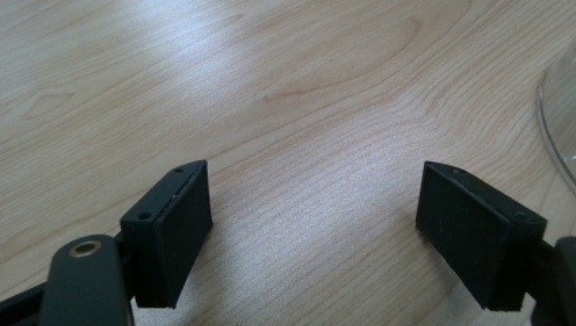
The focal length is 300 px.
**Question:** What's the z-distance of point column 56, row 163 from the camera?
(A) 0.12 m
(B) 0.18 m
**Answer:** A

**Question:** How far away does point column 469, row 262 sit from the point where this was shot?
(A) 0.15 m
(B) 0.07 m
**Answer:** B

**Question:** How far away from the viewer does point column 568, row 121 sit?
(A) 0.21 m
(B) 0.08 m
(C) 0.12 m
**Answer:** C

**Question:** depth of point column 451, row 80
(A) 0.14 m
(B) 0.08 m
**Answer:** A

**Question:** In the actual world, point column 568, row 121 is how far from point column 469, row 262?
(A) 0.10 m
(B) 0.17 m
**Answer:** A

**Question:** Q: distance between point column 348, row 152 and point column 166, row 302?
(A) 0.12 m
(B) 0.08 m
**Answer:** B

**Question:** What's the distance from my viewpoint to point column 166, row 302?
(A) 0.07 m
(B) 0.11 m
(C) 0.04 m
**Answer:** A

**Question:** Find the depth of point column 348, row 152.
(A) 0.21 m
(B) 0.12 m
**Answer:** B

